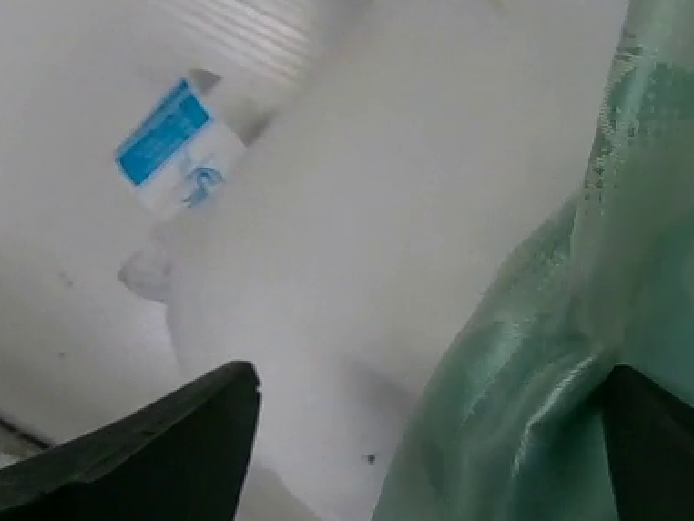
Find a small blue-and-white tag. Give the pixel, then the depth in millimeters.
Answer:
(175,155), 296 millimeters

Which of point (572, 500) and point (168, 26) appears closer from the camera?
point (572, 500)

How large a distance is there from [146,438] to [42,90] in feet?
1.06

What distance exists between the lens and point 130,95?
37.3cm

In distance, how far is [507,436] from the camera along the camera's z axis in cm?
14.0

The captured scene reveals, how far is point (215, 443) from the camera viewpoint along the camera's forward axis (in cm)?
12.7

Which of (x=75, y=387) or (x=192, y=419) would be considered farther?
(x=75, y=387)

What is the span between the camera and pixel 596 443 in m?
0.15

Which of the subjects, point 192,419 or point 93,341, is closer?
point 192,419

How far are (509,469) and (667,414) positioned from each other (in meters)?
0.04

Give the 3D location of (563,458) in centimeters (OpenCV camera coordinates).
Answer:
(4.5, 4.1, 14.2)

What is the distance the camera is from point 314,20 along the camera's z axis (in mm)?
347

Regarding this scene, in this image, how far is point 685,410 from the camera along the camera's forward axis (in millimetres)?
106

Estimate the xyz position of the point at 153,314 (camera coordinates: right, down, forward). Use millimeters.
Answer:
(-97, 28, 381)

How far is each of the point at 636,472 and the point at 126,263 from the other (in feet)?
1.02

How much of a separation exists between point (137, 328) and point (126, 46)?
0.459 ft

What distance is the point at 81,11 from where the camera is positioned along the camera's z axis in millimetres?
375

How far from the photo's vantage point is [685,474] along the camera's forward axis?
0.293 feet

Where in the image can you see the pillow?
[403, 168]
